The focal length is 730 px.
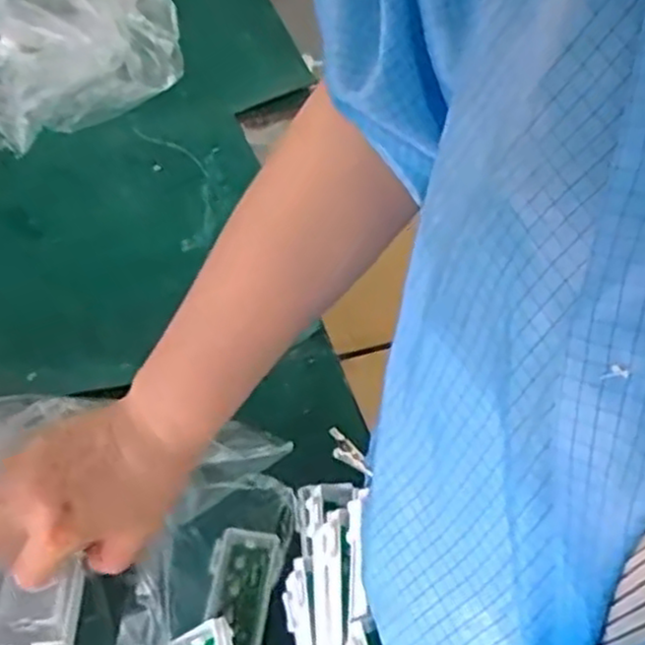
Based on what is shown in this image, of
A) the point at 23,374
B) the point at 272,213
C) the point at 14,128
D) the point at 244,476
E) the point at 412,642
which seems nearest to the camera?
the point at 412,642

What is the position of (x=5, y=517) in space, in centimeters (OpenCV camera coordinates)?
(-16.6, 10.2, 39.4)

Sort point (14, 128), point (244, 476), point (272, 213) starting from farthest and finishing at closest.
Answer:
1. point (14, 128)
2. point (244, 476)
3. point (272, 213)

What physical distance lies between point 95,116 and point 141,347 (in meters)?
0.281

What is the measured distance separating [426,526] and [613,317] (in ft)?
0.411

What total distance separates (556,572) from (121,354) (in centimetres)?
40.2

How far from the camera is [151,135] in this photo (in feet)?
2.263

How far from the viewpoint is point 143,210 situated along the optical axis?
0.641m

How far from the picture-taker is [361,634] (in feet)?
1.007

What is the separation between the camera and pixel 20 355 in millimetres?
538

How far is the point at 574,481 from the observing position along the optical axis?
0.183 meters

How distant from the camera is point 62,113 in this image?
0.694 meters

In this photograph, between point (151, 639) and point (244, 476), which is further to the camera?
point (244, 476)

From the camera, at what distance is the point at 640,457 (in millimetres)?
164

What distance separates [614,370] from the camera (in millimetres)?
170

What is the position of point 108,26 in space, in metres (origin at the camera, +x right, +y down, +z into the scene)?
(-0.207, -0.289, 0.718)

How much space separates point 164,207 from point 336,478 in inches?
11.86

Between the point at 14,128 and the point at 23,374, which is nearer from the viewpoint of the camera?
the point at 23,374

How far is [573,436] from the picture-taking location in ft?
0.595

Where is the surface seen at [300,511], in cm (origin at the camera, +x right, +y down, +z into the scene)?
(-1.3, 11.8, 46.2)

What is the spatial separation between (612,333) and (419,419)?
3.97 inches

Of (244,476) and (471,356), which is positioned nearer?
(471,356)

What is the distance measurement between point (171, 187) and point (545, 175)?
50.9 cm
